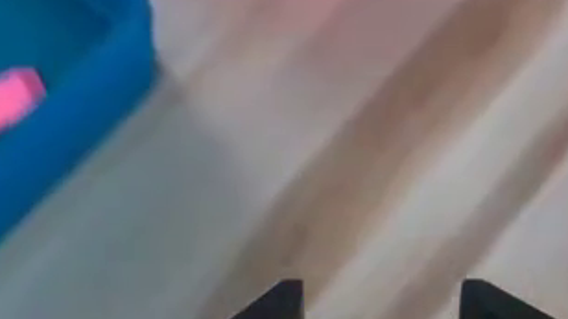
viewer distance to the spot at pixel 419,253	0.261 m
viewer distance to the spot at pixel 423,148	0.275 m
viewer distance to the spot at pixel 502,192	0.267 m
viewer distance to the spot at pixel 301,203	0.271 m
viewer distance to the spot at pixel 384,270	0.260 m
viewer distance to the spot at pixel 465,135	0.276 m
